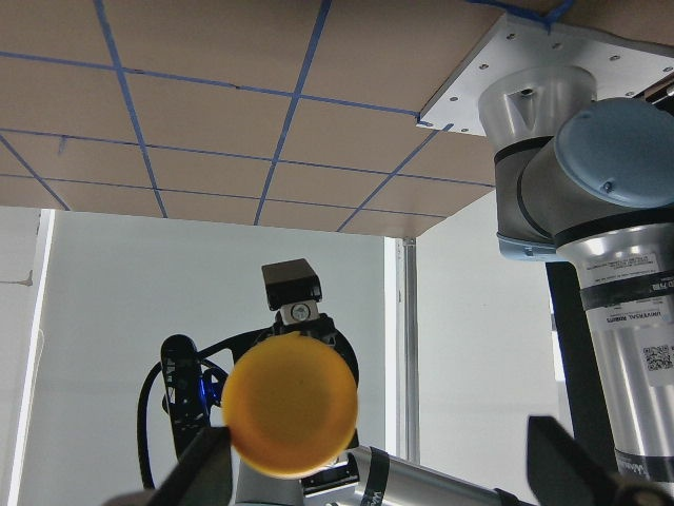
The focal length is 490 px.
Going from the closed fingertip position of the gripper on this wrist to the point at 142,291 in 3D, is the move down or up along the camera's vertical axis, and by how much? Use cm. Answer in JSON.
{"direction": "down", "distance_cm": 12.2}

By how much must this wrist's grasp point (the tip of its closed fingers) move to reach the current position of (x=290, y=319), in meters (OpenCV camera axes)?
(-0.038, -0.022, 0.103)

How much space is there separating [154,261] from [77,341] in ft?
1.59

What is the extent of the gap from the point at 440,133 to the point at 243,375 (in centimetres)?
73.5

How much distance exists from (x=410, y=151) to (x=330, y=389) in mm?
785

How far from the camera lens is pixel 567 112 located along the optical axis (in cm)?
62.0

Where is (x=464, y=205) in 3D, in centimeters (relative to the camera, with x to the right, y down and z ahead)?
(30.1, -11.5, 117.3)

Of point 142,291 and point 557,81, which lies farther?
point 142,291

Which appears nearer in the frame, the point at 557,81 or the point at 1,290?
the point at 557,81

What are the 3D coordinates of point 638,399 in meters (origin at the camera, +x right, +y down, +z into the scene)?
(0.268, 0.131, 0.437)

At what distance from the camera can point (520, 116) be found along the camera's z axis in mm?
631

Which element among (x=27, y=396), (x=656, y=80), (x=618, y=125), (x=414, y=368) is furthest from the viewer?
(x=27, y=396)

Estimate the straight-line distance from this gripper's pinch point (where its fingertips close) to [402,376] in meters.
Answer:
1.47

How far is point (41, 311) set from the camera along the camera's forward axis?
2209 millimetres

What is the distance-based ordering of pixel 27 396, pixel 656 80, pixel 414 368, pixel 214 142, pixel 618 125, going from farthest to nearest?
pixel 27 396 > pixel 414 368 > pixel 214 142 > pixel 656 80 > pixel 618 125

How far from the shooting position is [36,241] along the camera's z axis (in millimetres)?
2226

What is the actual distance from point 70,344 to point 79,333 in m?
0.06

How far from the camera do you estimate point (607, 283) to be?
0.46 meters

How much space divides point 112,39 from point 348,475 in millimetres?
565

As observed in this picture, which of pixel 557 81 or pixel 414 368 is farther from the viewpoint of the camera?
pixel 414 368

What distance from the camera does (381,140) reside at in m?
0.84

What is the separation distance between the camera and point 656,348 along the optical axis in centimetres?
43.4

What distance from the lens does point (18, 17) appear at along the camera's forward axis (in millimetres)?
549

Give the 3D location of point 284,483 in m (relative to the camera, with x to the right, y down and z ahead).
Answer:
(-0.045, 0.189, 0.403)

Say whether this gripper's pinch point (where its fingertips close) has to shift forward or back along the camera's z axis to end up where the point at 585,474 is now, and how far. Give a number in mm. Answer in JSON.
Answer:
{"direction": "back", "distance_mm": 49}

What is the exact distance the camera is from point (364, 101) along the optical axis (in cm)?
72.1

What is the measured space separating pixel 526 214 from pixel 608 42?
22.5 centimetres
